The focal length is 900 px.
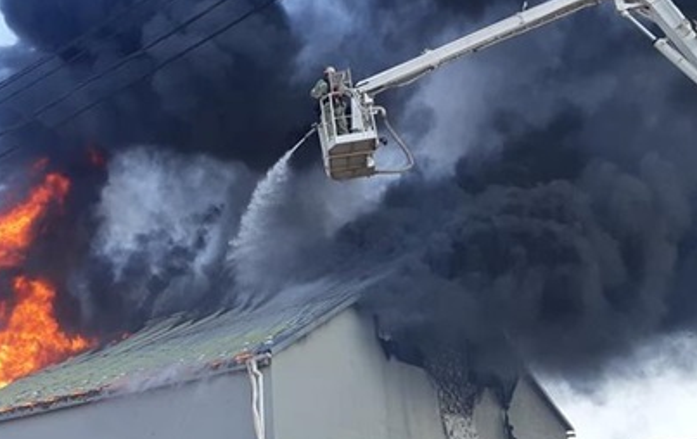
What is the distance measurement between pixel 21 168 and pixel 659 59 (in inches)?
707

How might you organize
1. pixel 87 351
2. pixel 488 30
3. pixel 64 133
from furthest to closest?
1. pixel 64 133
2. pixel 87 351
3. pixel 488 30

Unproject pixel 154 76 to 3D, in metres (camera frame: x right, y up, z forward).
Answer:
(-5.04, 3.71, 23.07)

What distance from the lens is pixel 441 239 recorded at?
655 inches

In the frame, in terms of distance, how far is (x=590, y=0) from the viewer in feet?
34.9

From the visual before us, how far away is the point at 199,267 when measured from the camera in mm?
24011

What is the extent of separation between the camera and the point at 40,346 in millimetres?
24101

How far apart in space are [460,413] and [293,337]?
4.78 meters

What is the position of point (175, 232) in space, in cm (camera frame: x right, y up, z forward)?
(-495, -37, 2555)

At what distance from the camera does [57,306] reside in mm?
25319

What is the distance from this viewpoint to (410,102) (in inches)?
880

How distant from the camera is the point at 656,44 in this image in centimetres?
999

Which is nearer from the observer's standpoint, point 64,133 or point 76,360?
point 76,360

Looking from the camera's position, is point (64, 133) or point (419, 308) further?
point (64, 133)

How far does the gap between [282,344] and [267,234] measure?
7.74 m

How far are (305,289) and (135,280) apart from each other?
30.3 ft

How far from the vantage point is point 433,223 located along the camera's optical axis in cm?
1786

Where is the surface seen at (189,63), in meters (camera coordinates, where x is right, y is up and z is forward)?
(-4.05, 3.98, 22.57)

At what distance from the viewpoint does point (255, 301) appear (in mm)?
18466

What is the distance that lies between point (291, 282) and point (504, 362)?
4802 mm

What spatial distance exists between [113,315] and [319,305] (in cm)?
1163

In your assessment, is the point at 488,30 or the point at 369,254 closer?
the point at 488,30

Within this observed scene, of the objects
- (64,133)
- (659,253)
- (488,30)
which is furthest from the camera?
(64,133)
